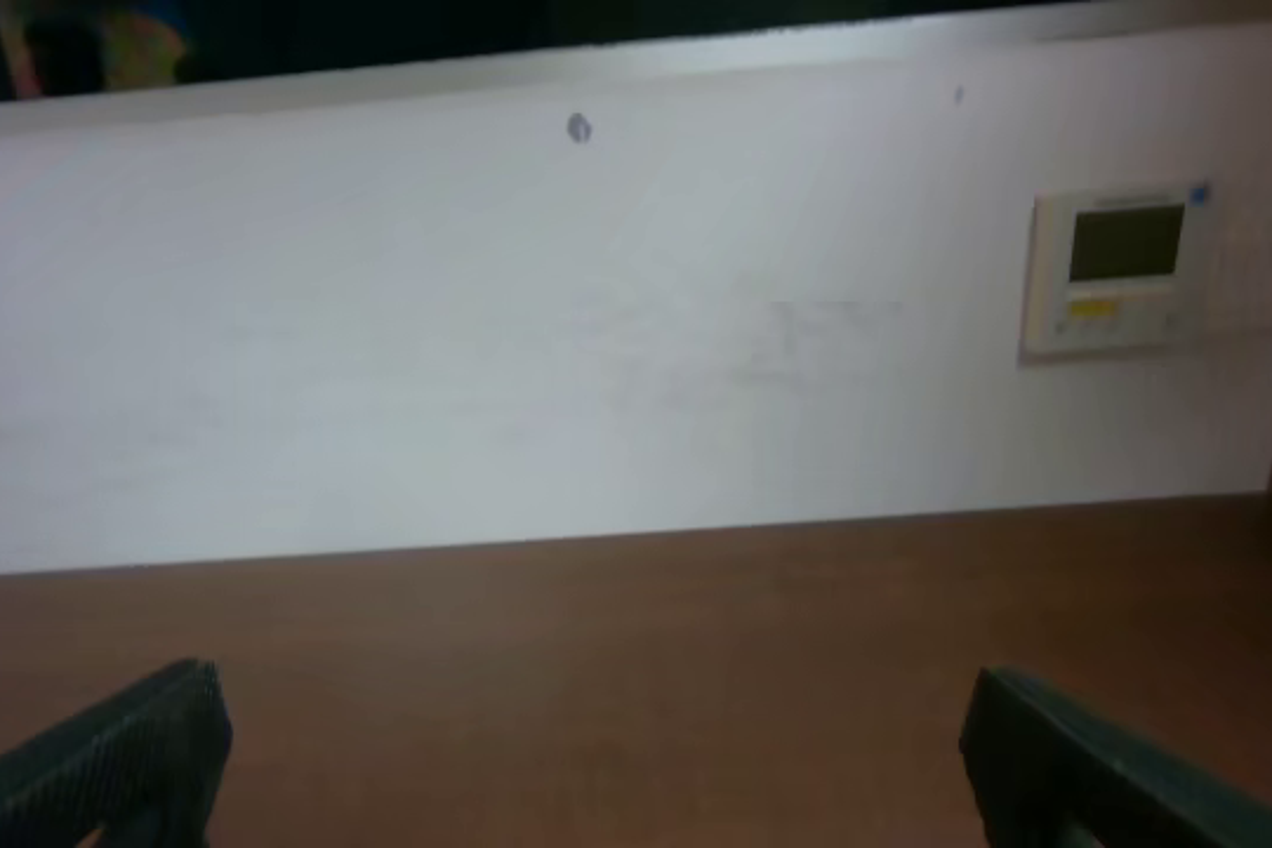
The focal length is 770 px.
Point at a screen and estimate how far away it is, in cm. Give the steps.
Position in the image: (1122, 267)
Endpoints: (1073, 246), (1178, 239)
Apparent size = sqrt((1178 - 1073)**2 + (246 - 239)**2) = 105 px
True size ~ 7.9 cm
Distance from the camera = focal length * true size / apparent size = 770 * 7.9 / 105 = 57.9 cm
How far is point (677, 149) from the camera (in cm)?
56.9
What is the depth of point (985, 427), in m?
0.632
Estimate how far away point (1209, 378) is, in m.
0.613
